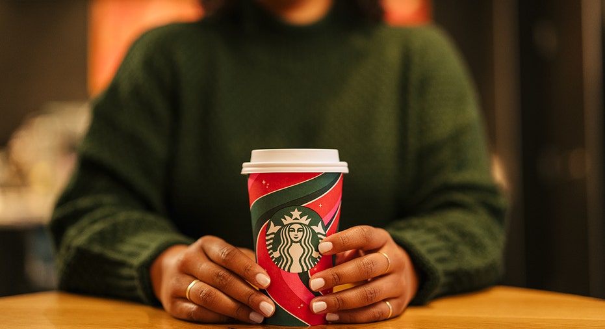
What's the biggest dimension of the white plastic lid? ~9.1 cm
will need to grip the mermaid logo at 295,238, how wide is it ~5.7 cm
